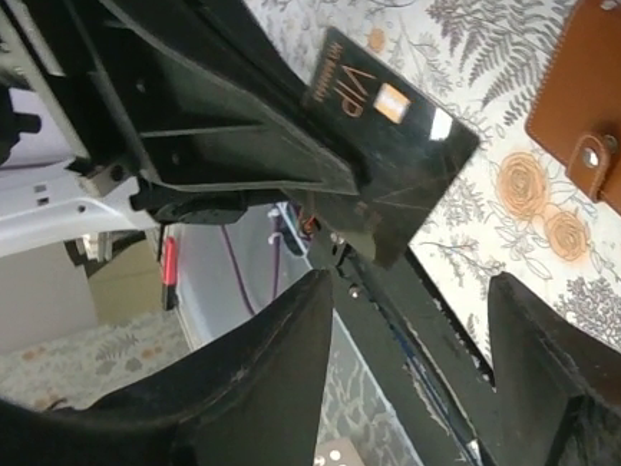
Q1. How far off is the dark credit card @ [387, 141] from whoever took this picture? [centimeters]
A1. The camera is 18.4 centimeters from the dark credit card @ [387, 141].

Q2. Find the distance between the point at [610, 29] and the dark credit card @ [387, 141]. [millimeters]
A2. Around 150 millimeters, point to point.

